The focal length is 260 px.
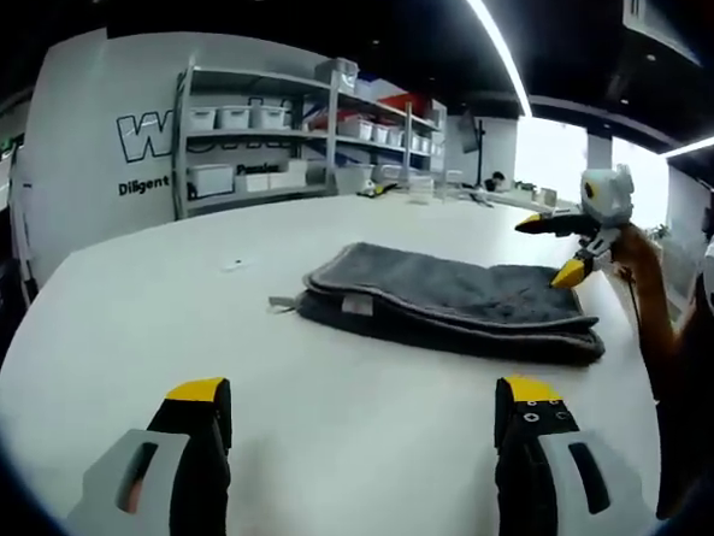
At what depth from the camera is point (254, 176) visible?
80.82 inches

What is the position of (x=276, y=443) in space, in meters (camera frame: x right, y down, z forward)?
(-0.049, 0.106, 0.122)

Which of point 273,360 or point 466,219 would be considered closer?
point 273,360

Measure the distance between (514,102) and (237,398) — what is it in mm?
6955

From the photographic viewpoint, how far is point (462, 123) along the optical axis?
2037mm

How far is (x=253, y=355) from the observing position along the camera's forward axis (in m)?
0.195

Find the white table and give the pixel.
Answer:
(129, 307)

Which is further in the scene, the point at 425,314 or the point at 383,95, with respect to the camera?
the point at 383,95

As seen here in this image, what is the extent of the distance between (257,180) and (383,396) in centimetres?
230.4

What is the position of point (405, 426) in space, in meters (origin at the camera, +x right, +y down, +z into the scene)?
(0.031, 0.102, 0.139)

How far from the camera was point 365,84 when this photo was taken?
269.4 cm

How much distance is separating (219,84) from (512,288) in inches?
108.19

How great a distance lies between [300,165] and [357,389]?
8.894ft

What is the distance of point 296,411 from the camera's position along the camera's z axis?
0.148 metres

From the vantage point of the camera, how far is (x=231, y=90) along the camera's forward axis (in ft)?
6.486

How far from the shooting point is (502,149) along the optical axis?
197.98 inches

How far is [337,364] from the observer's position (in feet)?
0.640

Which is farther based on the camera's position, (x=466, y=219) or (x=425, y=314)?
(x=466, y=219)
